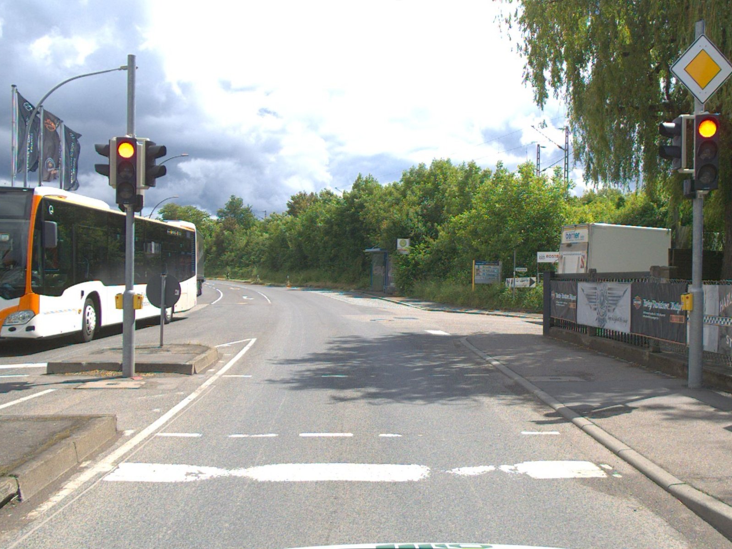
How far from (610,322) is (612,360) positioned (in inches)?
47.6

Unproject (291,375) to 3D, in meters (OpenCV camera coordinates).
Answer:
(-1.11, 1.43, 11.06)

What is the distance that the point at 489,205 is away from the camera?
36697 mm

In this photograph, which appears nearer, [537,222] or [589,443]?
[589,443]

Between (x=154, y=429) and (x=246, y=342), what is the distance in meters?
8.75

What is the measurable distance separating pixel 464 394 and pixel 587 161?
12.0 metres

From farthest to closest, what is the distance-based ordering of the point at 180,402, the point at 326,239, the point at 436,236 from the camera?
the point at 326,239 → the point at 436,236 → the point at 180,402

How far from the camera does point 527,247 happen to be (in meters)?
35.7

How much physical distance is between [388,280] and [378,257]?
2.28 m

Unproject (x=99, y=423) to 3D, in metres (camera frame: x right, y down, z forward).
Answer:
(-2.34, 1.25, 6.62)

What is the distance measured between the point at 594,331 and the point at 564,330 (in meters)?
1.76

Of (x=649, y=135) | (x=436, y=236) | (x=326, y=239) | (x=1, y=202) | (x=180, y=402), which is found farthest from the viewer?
(x=326, y=239)

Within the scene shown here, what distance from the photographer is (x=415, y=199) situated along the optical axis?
157 feet

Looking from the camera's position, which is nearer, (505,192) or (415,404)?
(415,404)

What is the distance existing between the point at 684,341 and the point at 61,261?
11.3 m

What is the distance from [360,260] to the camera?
61.3m

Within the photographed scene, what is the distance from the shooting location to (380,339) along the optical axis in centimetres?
1642

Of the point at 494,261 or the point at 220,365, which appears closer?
the point at 220,365

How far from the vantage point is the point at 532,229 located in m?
36.1

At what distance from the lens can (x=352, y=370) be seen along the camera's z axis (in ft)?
37.3

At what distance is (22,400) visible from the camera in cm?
879

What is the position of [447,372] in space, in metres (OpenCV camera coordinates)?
(1.23, 1.40, 11.12)

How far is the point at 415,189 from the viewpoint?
49.1 metres
